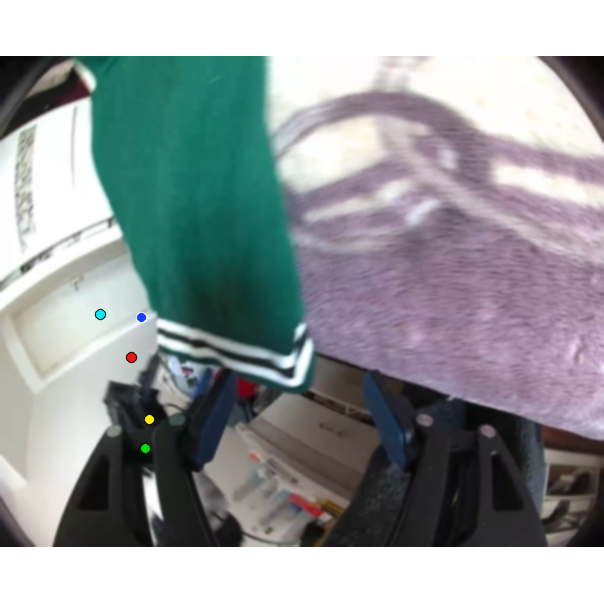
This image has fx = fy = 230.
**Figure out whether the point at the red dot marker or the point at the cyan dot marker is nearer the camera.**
point at the cyan dot marker

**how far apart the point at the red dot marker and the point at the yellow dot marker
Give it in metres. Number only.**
3.09

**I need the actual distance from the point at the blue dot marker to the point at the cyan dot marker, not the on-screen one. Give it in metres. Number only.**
0.65

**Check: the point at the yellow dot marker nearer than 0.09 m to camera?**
No

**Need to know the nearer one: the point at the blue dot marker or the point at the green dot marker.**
point at the green dot marker

